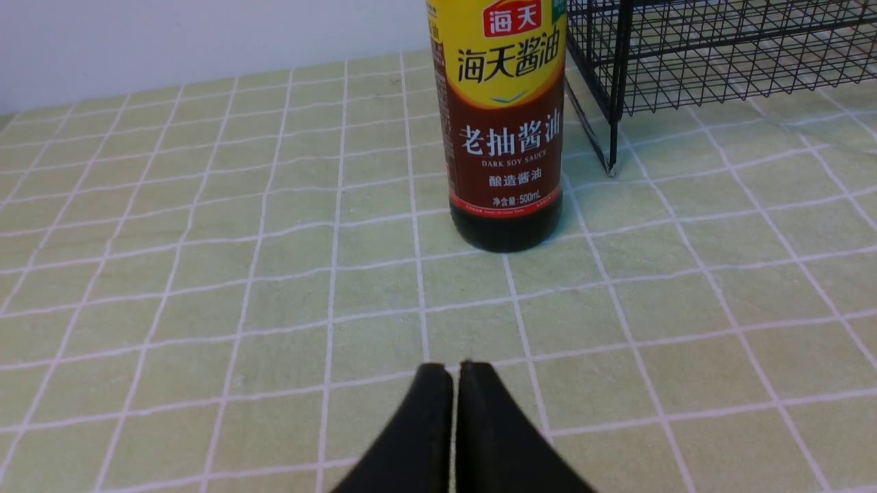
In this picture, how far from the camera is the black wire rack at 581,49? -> about 429 millimeters
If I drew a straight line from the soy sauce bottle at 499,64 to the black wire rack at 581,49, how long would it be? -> about 189 millimeters
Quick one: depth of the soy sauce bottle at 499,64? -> about 265 millimeters
